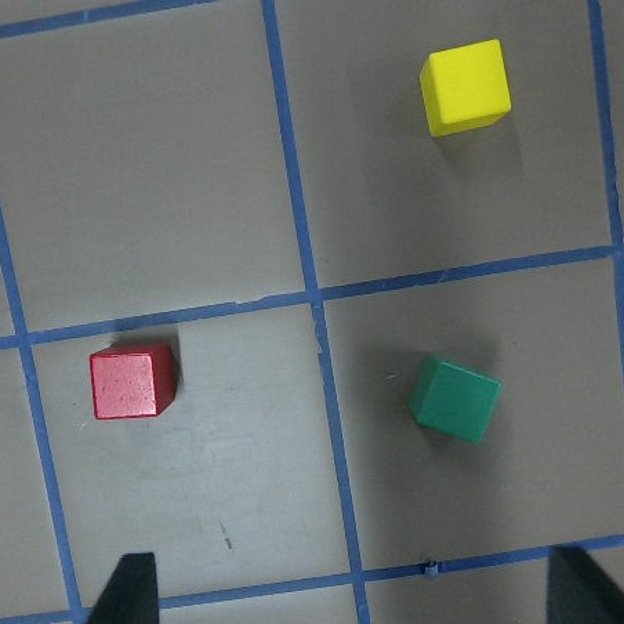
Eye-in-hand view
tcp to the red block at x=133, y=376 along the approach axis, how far I'd say 30.6cm.
